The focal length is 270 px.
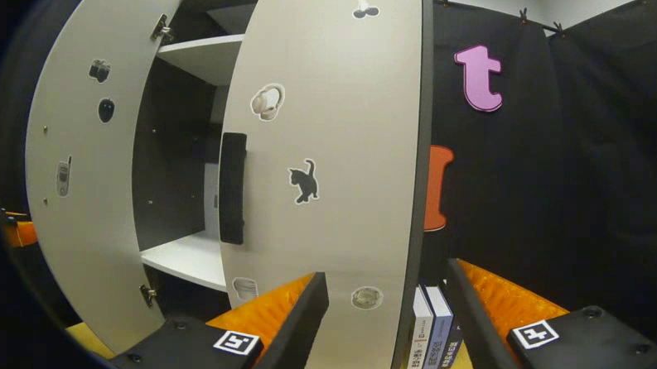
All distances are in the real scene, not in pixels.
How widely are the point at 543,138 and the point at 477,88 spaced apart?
34.0cm

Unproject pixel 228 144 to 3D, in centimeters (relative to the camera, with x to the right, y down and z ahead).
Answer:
(-11.2, -4.7, 27.6)

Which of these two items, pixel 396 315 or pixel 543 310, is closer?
pixel 543 310

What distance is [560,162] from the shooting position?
2.318 ft

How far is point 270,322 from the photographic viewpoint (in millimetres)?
97

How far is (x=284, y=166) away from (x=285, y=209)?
2.18 inches

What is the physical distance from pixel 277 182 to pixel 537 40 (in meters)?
1.20

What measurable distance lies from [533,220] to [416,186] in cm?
79.7

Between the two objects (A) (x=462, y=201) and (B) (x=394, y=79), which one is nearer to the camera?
(B) (x=394, y=79)

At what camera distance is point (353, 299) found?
30.8 centimetres

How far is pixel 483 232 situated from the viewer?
2.641 ft

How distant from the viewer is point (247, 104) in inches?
11.65

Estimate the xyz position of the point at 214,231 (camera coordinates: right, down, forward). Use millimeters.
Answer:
(-313, 147, 664)

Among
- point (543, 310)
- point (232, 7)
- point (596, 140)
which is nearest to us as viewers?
point (543, 310)

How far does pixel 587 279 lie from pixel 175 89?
1.36 meters

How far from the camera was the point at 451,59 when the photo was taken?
794 mm

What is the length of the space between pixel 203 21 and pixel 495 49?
1.02 metres

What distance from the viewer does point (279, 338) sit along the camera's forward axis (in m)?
0.08

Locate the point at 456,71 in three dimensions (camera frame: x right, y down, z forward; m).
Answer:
(0.450, -0.463, 0.794)

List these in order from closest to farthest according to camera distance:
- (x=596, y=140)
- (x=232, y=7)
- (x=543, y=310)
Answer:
1. (x=543, y=310)
2. (x=232, y=7)
3. (x=596, y=140)

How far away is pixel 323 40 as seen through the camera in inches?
11.42

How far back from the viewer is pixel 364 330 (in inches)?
12.21
